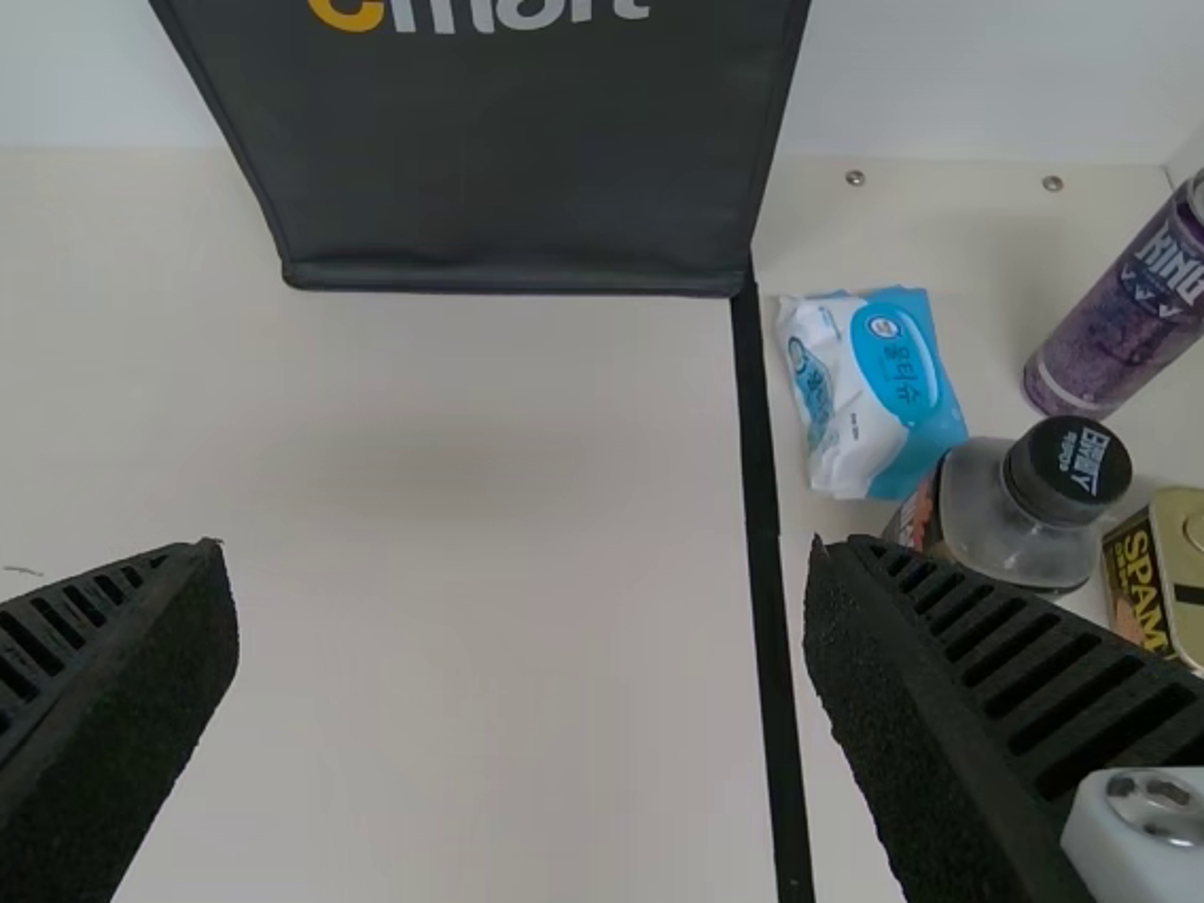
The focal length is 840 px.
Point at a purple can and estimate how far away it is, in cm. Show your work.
Location: (1152, 297)
Endpoints: (1115, 261), (1202, 336)
Size in pixels = √((1202 − 1115)² + (336 − 261)²) = 115 px
Physical size ≈ 5.6 cm
Distance = focal length × physical size ÷ size in pixels = 840 × 5.6 ÷ 115 = 40.9 cm
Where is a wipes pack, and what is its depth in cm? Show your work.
Location: (876, 391)
Endpoints: (798, 409), (947, 376)
Size in pixels = √((947 − 798)² + (409 − 376)²) = 153 px
Physical size ≈ 8.3 cm
Distance = focal length × physical size ÷ size in pixels = 840 × 8.3 ÷ 153 = 45.6 cm
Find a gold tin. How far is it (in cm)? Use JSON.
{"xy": [1183, 583], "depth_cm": 41.5}
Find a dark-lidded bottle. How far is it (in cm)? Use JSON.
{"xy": [1014, 511], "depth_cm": 33.4}
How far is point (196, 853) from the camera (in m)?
0.393
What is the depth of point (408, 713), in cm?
42.4
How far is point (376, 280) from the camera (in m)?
0.529
